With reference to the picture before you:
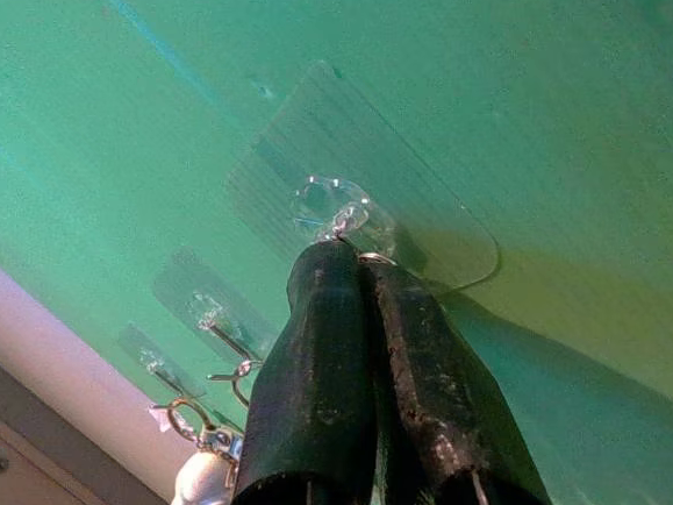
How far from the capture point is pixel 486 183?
8.2 centimetres

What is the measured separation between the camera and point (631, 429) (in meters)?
0.103

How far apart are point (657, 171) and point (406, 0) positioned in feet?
0.148

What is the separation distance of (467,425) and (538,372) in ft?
0.177

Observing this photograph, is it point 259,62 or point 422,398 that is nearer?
point 422,398

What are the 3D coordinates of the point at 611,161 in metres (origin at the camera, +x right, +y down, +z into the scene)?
(0.042, -0.014, 0.071)

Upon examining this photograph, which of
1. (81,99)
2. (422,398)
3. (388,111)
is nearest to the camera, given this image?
(422,398)

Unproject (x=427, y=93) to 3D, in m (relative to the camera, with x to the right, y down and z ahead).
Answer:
(0.015, -0.027, 0.078)

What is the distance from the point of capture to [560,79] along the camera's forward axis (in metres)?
0.068

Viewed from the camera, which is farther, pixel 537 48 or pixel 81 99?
pixel 81 99

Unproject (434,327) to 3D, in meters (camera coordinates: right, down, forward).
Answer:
(0.014, 0.011, 0.071)

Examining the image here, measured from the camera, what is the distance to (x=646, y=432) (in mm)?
102

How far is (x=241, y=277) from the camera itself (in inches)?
5.62

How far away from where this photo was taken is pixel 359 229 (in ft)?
0.344

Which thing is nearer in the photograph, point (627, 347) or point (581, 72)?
point (581, 72)

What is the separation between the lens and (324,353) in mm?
64

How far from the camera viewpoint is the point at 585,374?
0.099 m

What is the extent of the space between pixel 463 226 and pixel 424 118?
22mm

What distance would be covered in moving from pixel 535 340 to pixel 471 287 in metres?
0.017

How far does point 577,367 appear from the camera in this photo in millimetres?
99

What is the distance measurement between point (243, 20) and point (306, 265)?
0.048 metres

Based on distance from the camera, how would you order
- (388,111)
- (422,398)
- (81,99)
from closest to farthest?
(422,398)
(388,111)
(81,99)

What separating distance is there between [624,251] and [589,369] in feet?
0.101
